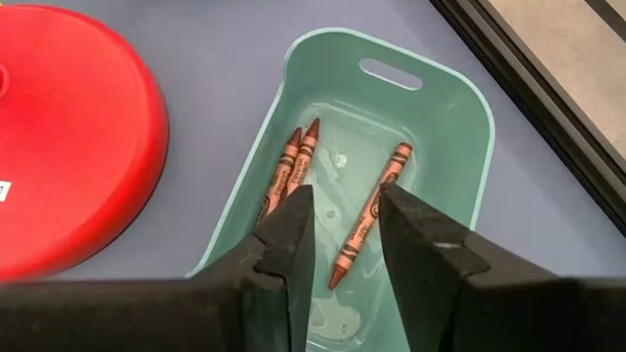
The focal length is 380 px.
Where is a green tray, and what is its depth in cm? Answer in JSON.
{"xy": [375, 113], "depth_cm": 22.5}
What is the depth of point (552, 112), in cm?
22.8
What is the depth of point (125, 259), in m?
0.197
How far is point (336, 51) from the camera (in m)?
0.189
